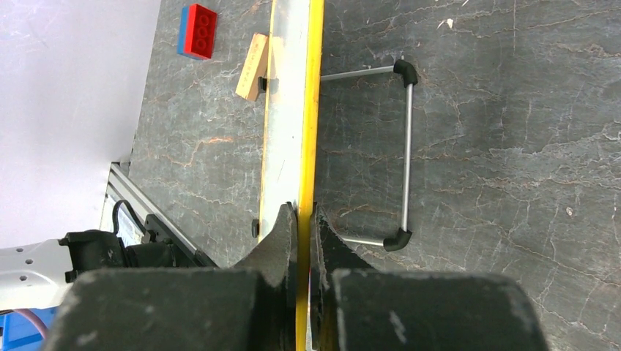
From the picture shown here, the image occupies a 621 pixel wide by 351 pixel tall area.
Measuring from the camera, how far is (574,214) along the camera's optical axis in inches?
7.64

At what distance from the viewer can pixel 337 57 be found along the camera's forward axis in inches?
12.16

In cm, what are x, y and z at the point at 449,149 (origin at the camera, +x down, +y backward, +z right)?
(-2.1, -24.2, 10.7)

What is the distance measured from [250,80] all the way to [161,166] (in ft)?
0.848

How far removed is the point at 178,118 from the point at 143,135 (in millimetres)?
127

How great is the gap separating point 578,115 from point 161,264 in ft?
1.562

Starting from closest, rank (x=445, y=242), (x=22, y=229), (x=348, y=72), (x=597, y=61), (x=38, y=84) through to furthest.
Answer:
(x=597, y=61) < (x=445, y=242) < (x=348, y=72) < (x=38, y=84) < (x=22, y=229)

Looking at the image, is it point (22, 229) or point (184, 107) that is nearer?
point (184, 107)

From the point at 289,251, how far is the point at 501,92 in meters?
0.208

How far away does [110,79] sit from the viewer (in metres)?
0.605

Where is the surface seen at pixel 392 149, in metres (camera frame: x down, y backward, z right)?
(-0.023, -0.271, 0.072)

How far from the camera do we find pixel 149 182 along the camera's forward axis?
556mm

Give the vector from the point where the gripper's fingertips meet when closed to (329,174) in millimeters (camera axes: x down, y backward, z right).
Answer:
(-19, -162, 22)

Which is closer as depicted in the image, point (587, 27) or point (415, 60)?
point (587, 27)

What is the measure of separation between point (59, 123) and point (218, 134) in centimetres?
36.7

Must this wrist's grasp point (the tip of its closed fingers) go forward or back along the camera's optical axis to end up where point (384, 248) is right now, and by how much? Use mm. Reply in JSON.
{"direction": "forward", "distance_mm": 123}

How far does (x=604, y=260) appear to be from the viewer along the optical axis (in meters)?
0.185

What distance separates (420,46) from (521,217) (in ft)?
0.495

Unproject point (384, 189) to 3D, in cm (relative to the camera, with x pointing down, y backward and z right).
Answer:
(1.1, -27.4, 6.6)

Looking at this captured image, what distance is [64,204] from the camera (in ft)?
2.076

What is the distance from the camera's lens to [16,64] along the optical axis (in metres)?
0.506

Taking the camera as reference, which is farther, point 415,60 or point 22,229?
point 22,229

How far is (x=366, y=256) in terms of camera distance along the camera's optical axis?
0.284 m

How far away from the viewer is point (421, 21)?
25.7 centimetres

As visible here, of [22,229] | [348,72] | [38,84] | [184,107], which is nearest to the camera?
[348,72]

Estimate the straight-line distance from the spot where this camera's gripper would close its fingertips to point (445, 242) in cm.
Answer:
14.5

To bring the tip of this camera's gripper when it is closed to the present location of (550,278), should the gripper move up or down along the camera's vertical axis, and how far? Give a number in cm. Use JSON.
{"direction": "down", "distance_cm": 4.8}
